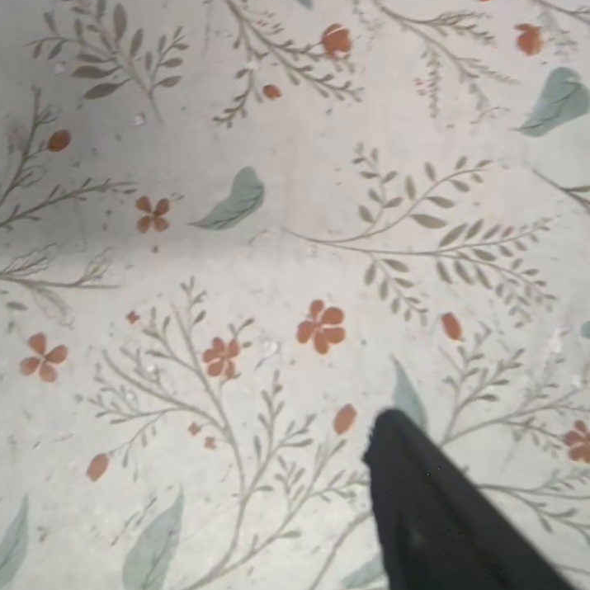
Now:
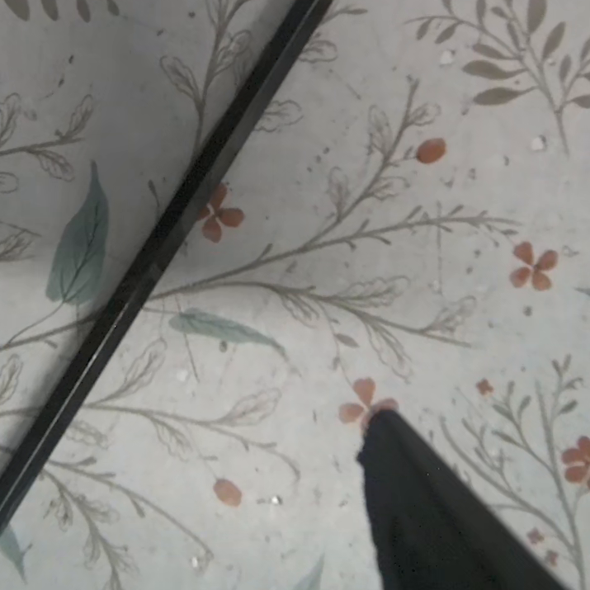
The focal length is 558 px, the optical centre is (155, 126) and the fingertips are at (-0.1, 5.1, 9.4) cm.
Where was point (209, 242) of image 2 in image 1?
out of view
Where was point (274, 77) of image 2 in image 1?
out of view
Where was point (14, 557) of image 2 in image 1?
out of view
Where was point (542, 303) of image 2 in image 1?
[164, 240]
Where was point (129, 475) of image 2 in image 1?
out of view
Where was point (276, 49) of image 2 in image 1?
out of view
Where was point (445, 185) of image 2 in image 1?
[74, 165]
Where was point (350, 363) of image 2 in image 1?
[22, 324]
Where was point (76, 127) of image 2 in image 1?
out of view
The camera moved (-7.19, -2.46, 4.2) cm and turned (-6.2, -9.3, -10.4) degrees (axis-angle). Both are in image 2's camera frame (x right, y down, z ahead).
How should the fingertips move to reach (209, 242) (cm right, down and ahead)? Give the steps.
Same point in image 1: out of view, so can't triangulate
Depth by eye ≈ 14.6 cm
Right of the camera ≈ 1.4 cm
Down from the camera ≈ 2.8 cm
Offset = (right, down, depth) - fingertips = (1.4, 2.8, 14.6) - (-0.1, 5.1, 9.4) = (1.5, -2.3, 5.2) cm
Between the fingers? no
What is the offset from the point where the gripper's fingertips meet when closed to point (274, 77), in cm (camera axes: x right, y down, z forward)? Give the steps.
Same point in image 1: out of view, so can't triangulate
Depth by eye ≈ 13.9 cm
Right of the camera = (x - centre x) × depth / focal length = (274 - 155) × 13.9 / 558 = 3.0 cm
Down from the camera = (y - centre y) × depth / focal length = (77 - 126) × 13.9 / 558 = -1.2 cm
Offset = (right, down, depth) - fingertips = (3.0, -1.2, 13.9) - (-0.1, 5.1, 9.4) = (3.1, -6.3, 4.5) cm
Between the fingers? no
